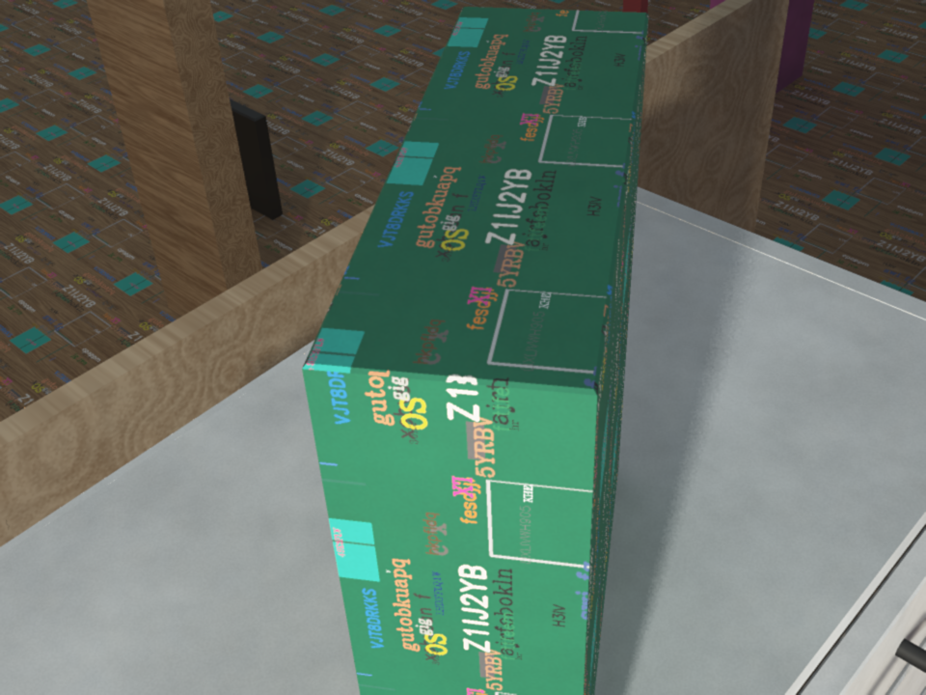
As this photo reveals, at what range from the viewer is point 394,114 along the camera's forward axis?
315.3cm

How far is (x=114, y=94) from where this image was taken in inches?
84.70

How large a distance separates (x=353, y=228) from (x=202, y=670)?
470 millimetres

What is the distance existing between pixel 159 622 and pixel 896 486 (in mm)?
288

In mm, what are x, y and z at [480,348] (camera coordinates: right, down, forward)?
(3, 0, 214)

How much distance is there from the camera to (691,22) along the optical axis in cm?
106.1

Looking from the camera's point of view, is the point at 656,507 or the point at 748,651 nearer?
the point at 748,651

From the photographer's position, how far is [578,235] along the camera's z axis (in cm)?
24.2

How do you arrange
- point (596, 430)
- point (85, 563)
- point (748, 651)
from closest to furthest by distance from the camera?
1. point (596, 430)
2. point (748, 651)
3. point (85, 563)

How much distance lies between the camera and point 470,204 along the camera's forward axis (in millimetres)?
254

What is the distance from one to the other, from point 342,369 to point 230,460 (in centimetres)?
27.0

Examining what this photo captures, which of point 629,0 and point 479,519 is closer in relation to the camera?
point 479,519

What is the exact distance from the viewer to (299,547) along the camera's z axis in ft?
1.410

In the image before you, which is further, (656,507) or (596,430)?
(656,507)

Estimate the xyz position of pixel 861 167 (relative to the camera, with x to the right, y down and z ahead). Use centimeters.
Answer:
(101.3, -45.7, 283.0)

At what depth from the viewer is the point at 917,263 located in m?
2.509

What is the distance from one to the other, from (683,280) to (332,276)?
32.7 centimetres

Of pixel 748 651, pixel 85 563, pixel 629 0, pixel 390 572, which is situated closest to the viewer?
pixel 390 572

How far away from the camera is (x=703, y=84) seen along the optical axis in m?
1.094

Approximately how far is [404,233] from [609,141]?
6.1cm

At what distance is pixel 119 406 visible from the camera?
2.322 feet

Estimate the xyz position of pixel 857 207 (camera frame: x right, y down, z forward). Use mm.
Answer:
(952, -339, 2693)

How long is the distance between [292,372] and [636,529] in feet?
0.576
